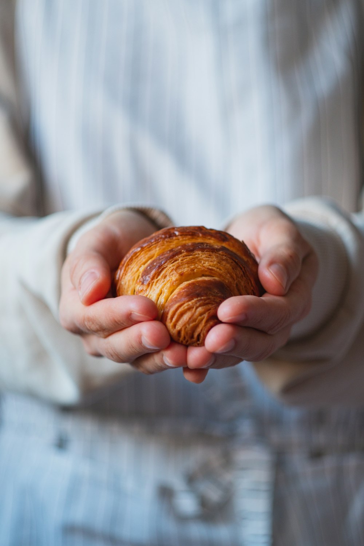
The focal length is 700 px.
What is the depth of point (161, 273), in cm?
42.8
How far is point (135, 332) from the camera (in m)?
0.390
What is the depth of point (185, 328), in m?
0.403
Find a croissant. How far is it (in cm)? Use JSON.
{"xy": [188, 277], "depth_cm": 42.4}
